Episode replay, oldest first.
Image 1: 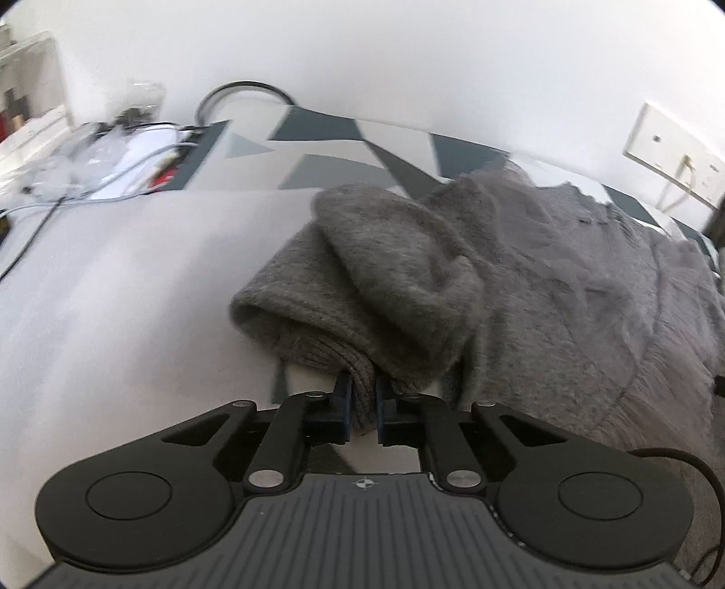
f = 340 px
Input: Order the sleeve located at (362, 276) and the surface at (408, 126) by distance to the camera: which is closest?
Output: The sleeve located at (362, 276) is closer.
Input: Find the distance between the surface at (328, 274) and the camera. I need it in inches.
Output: 6.5 in or so.
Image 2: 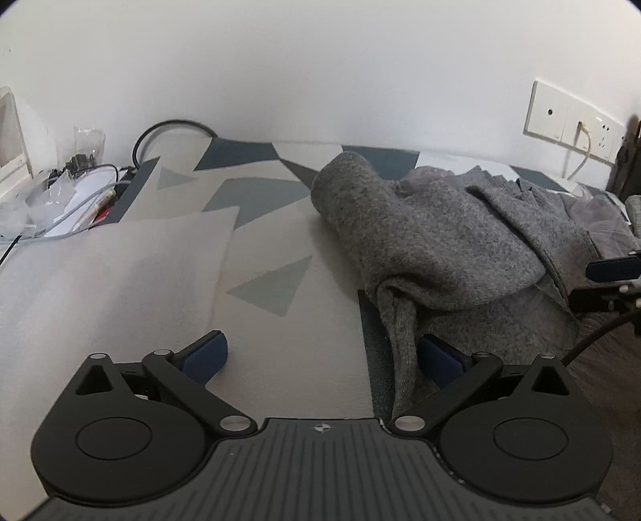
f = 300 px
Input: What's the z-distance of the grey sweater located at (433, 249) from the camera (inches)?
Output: Depth: 6.1 in.
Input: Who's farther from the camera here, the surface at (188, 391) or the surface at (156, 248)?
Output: The surface at (156, 248) is more distant.
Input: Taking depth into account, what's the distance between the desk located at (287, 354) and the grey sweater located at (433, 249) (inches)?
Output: Just about 3.8 in.
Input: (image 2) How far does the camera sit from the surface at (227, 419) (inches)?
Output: The camera is 2.4 in from the surface at (227, 419).
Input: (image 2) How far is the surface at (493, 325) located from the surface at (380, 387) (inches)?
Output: Just about 3.1 in.
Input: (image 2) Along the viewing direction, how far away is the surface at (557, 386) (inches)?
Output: I'd say 2.6 in.
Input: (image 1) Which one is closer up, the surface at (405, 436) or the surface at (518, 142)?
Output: The surface at (405, 436), it seems.
